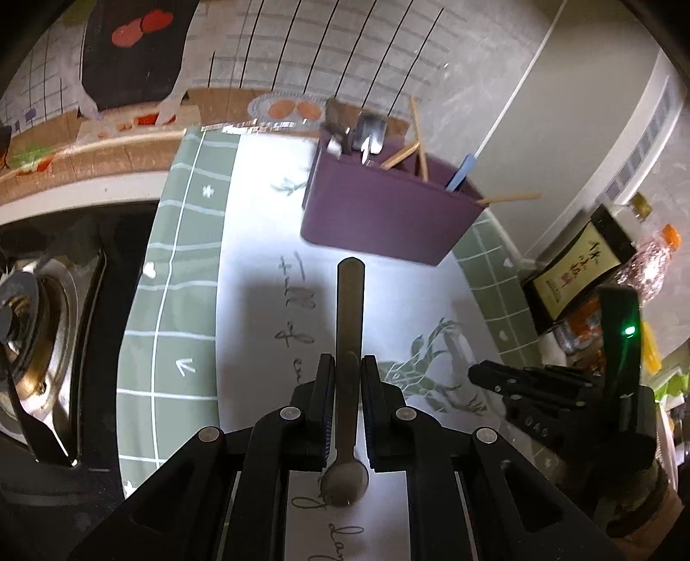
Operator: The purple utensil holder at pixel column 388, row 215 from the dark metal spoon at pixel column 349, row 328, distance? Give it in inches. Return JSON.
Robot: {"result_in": 6.9}
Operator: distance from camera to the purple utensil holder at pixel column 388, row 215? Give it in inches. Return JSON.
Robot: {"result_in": 9.8}
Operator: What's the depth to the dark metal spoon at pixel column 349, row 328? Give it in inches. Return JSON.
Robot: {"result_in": 4.1}
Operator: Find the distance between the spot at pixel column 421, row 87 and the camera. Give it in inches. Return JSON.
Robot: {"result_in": 10.7}
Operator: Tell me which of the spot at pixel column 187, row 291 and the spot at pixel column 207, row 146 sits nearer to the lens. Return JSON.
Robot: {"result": "spot at pixel column 187, row 291"}
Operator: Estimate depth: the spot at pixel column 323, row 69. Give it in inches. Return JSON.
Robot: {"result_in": 9.2}
